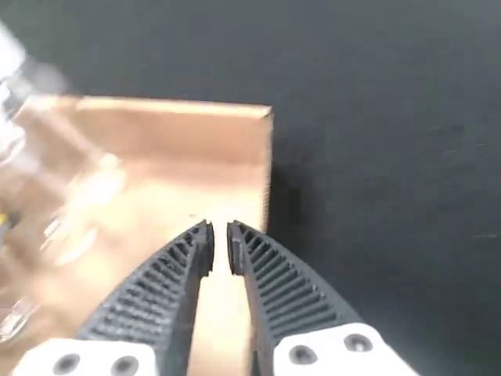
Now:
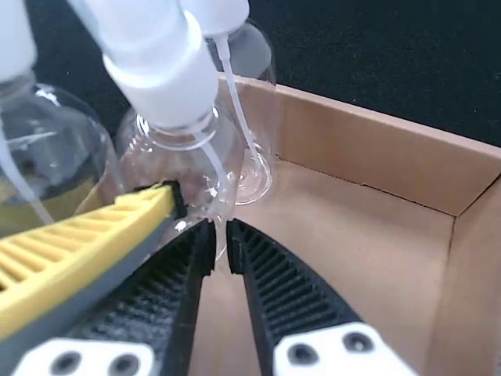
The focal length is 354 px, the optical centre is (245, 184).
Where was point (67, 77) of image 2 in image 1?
out of view
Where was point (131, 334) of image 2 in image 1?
on the gripper
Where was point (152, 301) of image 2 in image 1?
on the gripper
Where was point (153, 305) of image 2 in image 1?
on the gripper
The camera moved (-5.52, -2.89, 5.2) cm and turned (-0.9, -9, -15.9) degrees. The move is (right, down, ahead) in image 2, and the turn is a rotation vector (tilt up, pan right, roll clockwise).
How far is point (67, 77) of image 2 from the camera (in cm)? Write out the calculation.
Match in image 1: out of view, so can't triangulate
Estimated depth ≈ 27.9 cm
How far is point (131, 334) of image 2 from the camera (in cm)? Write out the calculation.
Match in image 1: it moves with the camera, so can't triangulate
Estimated depth ≈ 8.0 cm
